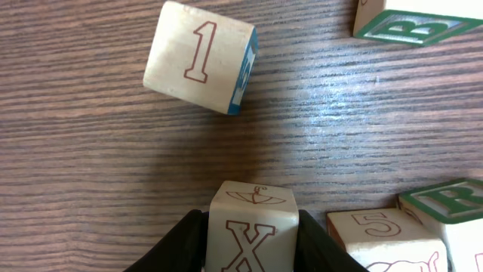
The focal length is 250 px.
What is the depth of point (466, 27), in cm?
7.8
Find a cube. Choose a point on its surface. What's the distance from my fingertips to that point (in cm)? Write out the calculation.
Where the fingertips would meet: pixel (240, 223), depth ≈ 9.5 cm
Cube: pixel (253, 211), depth ≈ 8.0 cm
Ahead = object depth - fingertip depth = 8.0 - 9.5 = -1.5 cm
Right of the fingertips ≈ 0.5 cm
Down from the fingertips ≈ -0.9 cm
Straight-line distance = √(ahead² + right² + down²) = √((-1.5)² + 0.5² + (-0.9)²) = 1.8 cm
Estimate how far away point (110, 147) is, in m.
0.121
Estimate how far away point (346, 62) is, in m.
0.105
